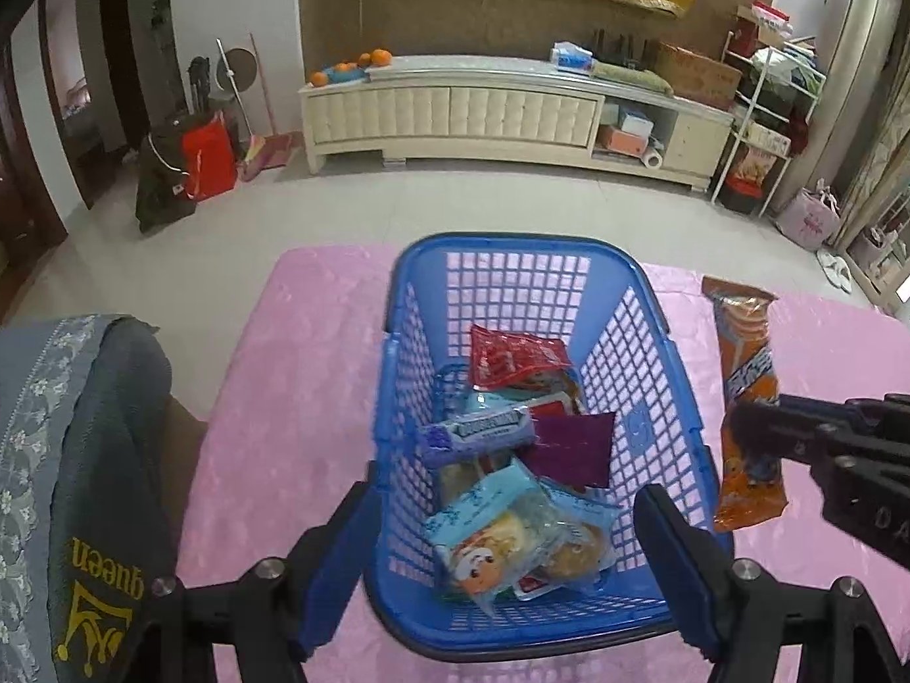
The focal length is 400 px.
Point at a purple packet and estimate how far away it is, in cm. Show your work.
Pixel: (572, 449)
Opposite edges: (530, 445), (611, 451)
Apparent size = √((611 − 530)² + (451 − 445)²) = 81 px
Real size ≈ 5.6 cm
Distance from the camera = focal length × real size ÷ apparent size = 400 × 5.6 ÷ 81 = 27.7 cm
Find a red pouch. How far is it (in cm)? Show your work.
Pixel: (503, 356)
Opposite edges: (470, 357), (569, 360)
Apparent size = √((569 − 470)² + (360 − 357)²) = 99 px
Real size ≈ 8.2 cm
Distance from the camera = focal length × real size ÷ apparent size = 400 × 8.2 ÷ 99 = 33.1 cm
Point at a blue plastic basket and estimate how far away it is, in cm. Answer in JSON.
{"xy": [587, 294], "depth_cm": 31.7}
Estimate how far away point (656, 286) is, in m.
0.462
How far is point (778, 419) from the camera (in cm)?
12.2
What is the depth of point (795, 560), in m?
0.278
